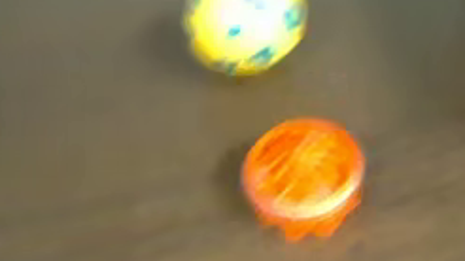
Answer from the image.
### Sweeping a ruler's edge bottom-to-top across the picture, which object does it meet first, the orange ribbed disc toy or the lettered yellow ball? Return JSON.
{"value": "the orange ribbed disc toy"}

### Would a line sliding down from the top of the photo reach the orange ribbed disc toy before the lettered yellow ball? Return JSON.
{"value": "no"}

